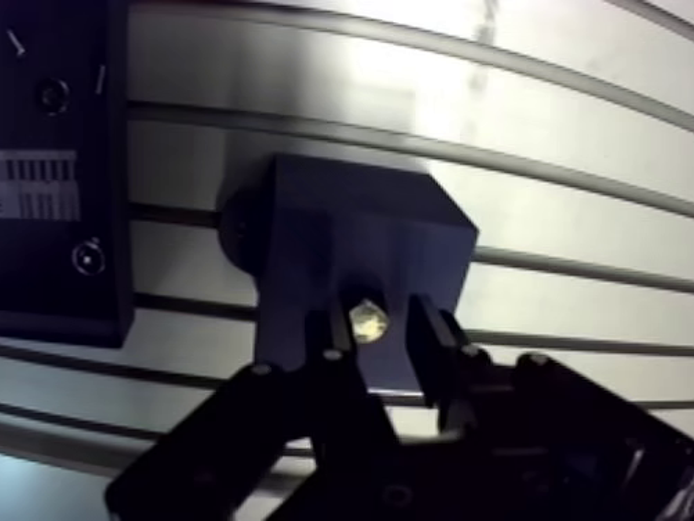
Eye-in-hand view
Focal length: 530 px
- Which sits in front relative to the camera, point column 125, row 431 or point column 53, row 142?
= point column 53, row 142
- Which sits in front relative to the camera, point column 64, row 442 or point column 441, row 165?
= point column 441, row 165
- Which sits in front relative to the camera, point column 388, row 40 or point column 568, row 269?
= point column 388, row 40
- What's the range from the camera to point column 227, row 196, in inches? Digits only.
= 9.6
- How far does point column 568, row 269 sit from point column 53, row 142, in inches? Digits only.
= 11.0
